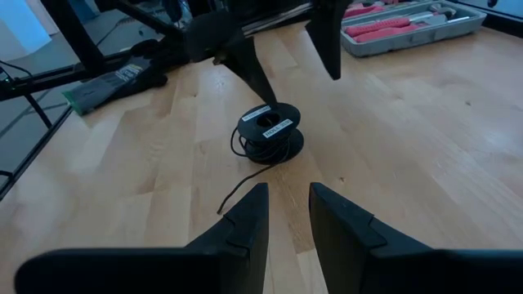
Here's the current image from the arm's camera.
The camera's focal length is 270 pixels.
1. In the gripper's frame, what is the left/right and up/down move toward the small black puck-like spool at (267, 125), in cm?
0.7 to the left / 2.1 down
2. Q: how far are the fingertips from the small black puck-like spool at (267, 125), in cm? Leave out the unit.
17.8
